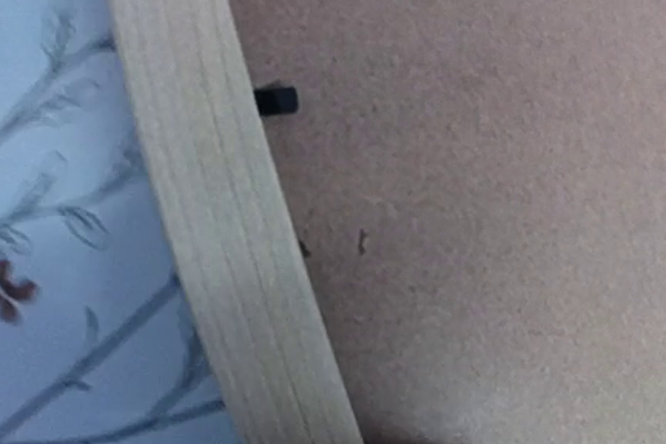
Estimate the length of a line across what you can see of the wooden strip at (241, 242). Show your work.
Real size ≈ 1.8 cm
Edges: (177, 263), (292, 227)
Size in the image = sqrt((292 - 177)^2 + (263 - 227)^2) = 121 px
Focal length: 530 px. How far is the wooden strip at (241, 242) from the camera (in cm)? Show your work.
Distance = focal length * real size / size in the image = 530 * 1.8 / 121 = 7.9 cm
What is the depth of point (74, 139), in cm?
8.7
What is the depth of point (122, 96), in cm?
9.1
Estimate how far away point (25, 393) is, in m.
0.08
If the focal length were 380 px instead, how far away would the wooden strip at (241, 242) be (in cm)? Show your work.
Distance = focal length * real size / size in the image = 380 * 1.8 / 121 = 5.7 cm
